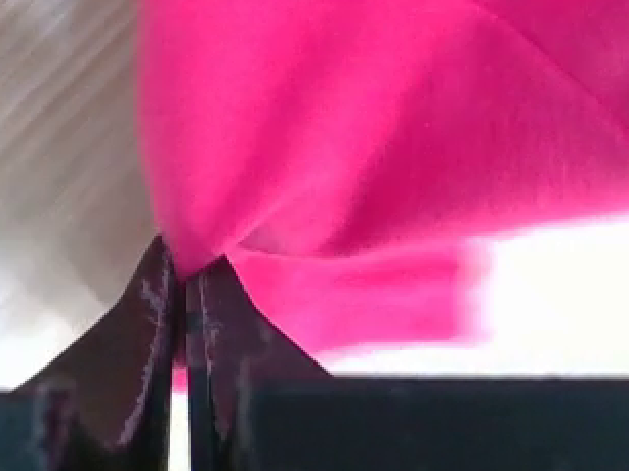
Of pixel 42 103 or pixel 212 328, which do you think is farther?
pixel 42 103

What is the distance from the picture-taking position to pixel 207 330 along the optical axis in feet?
0.329

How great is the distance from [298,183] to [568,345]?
12.0 centimetres

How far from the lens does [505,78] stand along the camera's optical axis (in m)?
0.175

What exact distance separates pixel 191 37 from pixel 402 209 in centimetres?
5.7

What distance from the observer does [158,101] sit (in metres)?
0.153

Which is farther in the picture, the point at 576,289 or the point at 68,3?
the point at 576,289

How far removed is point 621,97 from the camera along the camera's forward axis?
0.179 m

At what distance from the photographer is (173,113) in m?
0.152

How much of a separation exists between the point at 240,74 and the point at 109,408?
0.299 feet

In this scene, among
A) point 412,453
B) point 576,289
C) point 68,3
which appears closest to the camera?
point 412,453

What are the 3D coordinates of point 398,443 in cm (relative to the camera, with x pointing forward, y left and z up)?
(3.5, -0.3, -0.8)

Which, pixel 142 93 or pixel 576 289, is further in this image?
pixel 576 289

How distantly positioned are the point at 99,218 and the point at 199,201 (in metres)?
0.033

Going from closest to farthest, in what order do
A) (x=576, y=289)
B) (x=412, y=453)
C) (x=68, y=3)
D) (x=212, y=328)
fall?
(x=412, y=453) < (x=212, y=328) < (x=68, y=3) < (x=576, y=289)

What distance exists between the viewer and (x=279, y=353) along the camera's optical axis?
94 millimetres

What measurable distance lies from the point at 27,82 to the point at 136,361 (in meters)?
0.086

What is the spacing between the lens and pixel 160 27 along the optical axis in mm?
150

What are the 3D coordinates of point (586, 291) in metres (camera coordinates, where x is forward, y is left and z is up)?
(0.239, -0.075, -0.015)

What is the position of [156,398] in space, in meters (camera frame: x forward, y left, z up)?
(0.079, 0.015, -0.016)

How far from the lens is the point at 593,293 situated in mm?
240

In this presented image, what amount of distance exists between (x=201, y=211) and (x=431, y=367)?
0.099 m

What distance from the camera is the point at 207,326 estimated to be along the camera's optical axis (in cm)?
10.2
